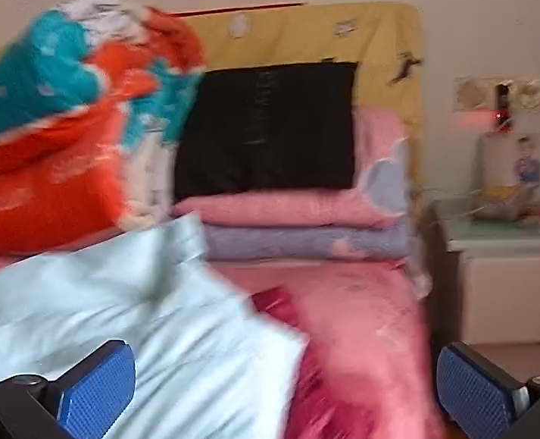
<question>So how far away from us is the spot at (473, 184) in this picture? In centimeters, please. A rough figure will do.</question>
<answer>148 centimeters.</answer>
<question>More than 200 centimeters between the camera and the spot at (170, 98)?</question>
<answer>No.</answer>
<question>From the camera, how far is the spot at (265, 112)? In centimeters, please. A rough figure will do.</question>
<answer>130 centimeters.</answer>
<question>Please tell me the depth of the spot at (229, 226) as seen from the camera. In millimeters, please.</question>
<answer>1167 millimeters.</answer>
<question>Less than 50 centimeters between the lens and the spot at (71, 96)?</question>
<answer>No.</answer>
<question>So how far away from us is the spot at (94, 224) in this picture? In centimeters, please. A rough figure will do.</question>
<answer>108 centimeters.</answer>
